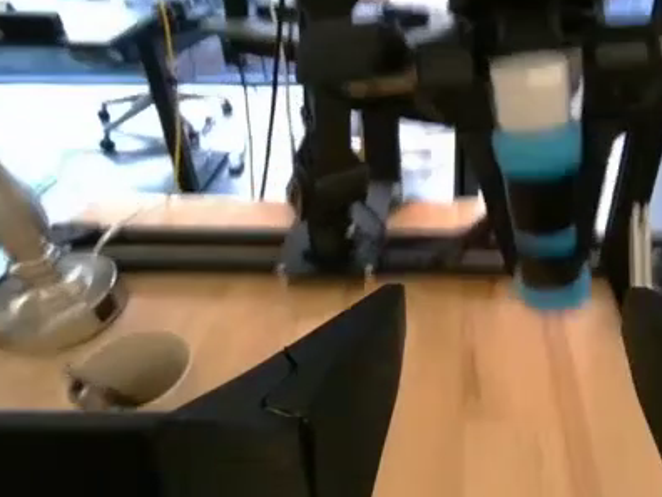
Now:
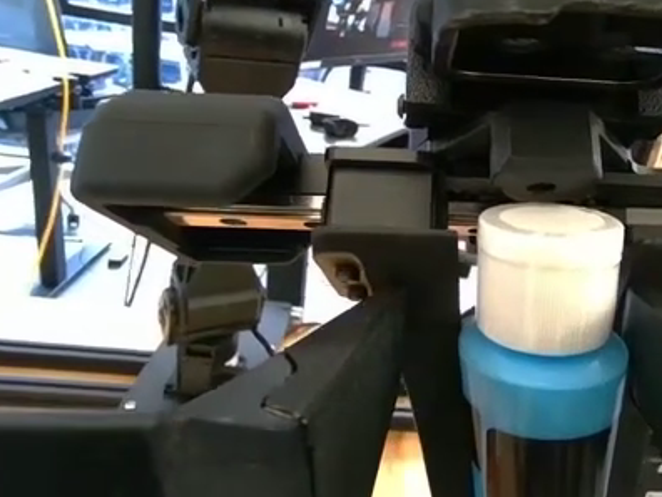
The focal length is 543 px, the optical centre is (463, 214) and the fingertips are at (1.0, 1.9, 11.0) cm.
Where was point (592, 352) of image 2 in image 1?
[558, 130]
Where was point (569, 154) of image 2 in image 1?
[537, 27]
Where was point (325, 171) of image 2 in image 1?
[415, 52]
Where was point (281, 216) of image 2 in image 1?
[397, 78]
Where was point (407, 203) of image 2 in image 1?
[459, 63]
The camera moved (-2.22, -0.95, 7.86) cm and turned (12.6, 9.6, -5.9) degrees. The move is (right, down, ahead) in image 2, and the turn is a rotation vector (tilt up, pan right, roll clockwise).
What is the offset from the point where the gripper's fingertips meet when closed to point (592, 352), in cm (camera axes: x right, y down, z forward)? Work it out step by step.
Match in image 1: (558, 130)
Lens distortion: small
Corrected for the turn = (558, 130) rotated by (-12.6, -9.6, 5.9) degrees = (467, 256)
Shift in x = 467 - 592 = -125 px
Pixels from centre = 467 - 463 = 4 px
Depth = (focal length · move right - pixels from centre · move ahead) / shift = (543 · (-2.22) - 4 · 7.86) / (-125) = (-1205.46 - 31.44) / (-125) = -1236.9 / (-125) = 9.9 cm
Right of the camera = (x - centre x) · depth / focal length = (592 - 463) · 9.9 / 543 = 2.4 cm
Down from the camera = (y - centre y) · depth / focal length = (352 - 214) · 9.9 / 543 = 2.5 cm
From the fingertips = (right, down, depth) - fingertips = (2.4, 2.5, 9.9) - (1.0, 1.9, 11.0) = (1.4, 0.6, -1.1) cm
Would the fingertips close on that exact spot? yes
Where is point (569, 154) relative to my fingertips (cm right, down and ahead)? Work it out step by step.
Match in image 1: (537, 27)
Lens distortion: small
Corrected for the turn = (537, 27) rotated by (-12.6, -9.6, 5.9) degrees = (456, 158)
Shift in x = 456 - 569 = -113 px
Pixels from centre = 456 - 463 = -7 px
Depth = (focal length · move right - pixels from centre · move ahead) / shift = (543 · (-2.22) - (-7) · 7.86) / (-113) = (-1205.46 - (-55.02)) / (-113) = -1150.44 / (-113) = 10.2 cm
Right of the camera = (x - centre x) · depth / focal length = (569 - 463) · 10.2 / 543 = 2.0 cm
Down from the camera = (y - centre y) · depth / focal length = (154 - 214) · 10.2 / 543 = -1.1 cm
From the fingertips = (right, down, depth) - fingertips = (2.0, -1.1, 10.2) - (1.0, 1.9, 11.0) = (1.0, -3.0, -0.8) cm
Would the fingertips close on that exact spot? no
